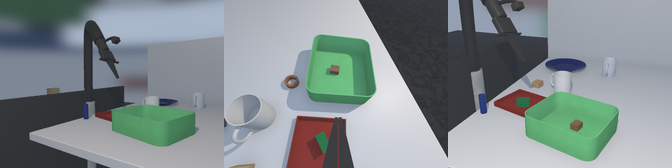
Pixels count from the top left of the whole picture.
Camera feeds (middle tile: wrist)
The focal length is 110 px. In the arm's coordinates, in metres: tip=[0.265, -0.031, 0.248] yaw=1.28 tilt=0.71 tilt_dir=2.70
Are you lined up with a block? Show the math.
Block: pixel (322, 141)
Spot straight below the gripper: (330, 130)
Gap right in the picture ~ -0.022 m
Gap up in the picture ~ -0.031 m
Picture right, in the arm's axes = (cos(yaw), sin(yaw)) = (cos(1.28), sin(1.28)) = (0.287, 0.958)
Picture up, in the arm's axes = (-sin(yaw), cos(yaw)) = (-0.958, 0.287)
Move = gap right * picture right + gap up * picture up = -0.022 * (0.287, 0.958) + (-0.031) * (-0.958, 0.287) = (0.023, -0.030) m
New position = tip + move = (0.265, -0.031) + (0.023, -0.030) = (0.288, -0.061) m
Length of the move = sqrt(0.023**2 + (-0.030)**2) = 0.038 m
Lined up (within 0.02 m)? 0.038 >= 0.02, so no
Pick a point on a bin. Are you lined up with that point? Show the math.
Bin: pixel (349, 75)
Spot straight below the gripper: (330, 130)
Gap right in the picture ~ 0.070 m
Gap up in the picture ~ 0.212 m
Picture right, in the arm's axes = (cos(yaw), sin(yaw)) = (cos(1.28), sin(1.28)) = (0.287, 0.958)
Picture up, in the arm's axes = (-sin(yaw), cos(yaw)) = (-0.958, 0.287)
Move = gap right * picture right + gap up * picture up = 0.070 * (0.287, 0.958) + 0.212 * (-0.958, 0.287) = (-0.183, 0.128) m
New position = tip + move = (0.265, -0.031) + (-0.183, 0.128) = (0.082, 0.097) m
Length of the move = sqrt((-0.183)**2 + 0.128**2) = 0.223 m
Lined up (within 0.02 m)? 0.223 >= 0.02, so no
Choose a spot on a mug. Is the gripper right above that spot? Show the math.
Mug: pixel (246, 112)
Spot straight below the gripper: (330, 130)
Gap right in the picture ~ -0.250 m
Gap up in the picture ~ 0.042 m
Picture right, in the arm's axes = (cos(yaw), sin(yaw)) = (cos(1.28), sin(1.28)) = (0.287, 0.958)
Picture up, in the arm's axes = (-sin(yaw), cos(yaw)) = (-0.958, 0.287)
Move = gap right * picture right + gap up * picture up = -0.250 * (0.287, 0.958) + 0.042 * (-0.958, 0.287) = (-0.112, -0.227) m
New position = tip + move = (0.265, -0.031) + (-0.112, -0.227) = (0.153, -0.258) m
Length of the move = sqrt((-0.112)**2 + (-0.227)**2) = 0.253 m
Lined up (within 0.02 m)? 0.253 >= 0.02, so no
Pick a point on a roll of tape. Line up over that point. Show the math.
Roll of tape: pixel (290, 78)
Spot straight below the gripper: (330, 130)
Gap right in the picture ~ -0.156 m
Gap up in the picture ~ 0.177 m
Picture right, in the arm's axes = (cos(yaw), sin(yaw)) = (cos(1.28), sin(1.28)) = (0.287, 0.958)
Picture up, in the arm's axes = (-sin(yaw), cos(yaw)) = (-0.958, 0.287)
Move = gap right * picture right + gap up * picture up = -0.156 * (0.287, 0.958) + 0.177 * (-0.958, 0.287) = (-0.214, -0.099) m
New position = tip + move = (0.265, -0.031) + (-0.214, -0.099) = (0.051, -0.130) m
Length of the move = sqrt((-0.214)**2 + (-0.099)**2) = 0.236 m
Lined up before moving (within 0.02 m)? 0.236 >= 0.02, so no
